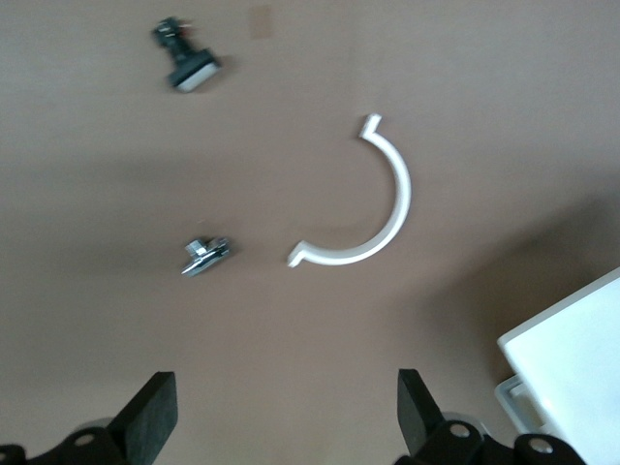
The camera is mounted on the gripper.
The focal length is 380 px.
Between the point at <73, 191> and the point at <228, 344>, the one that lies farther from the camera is the point at <228, 344>.
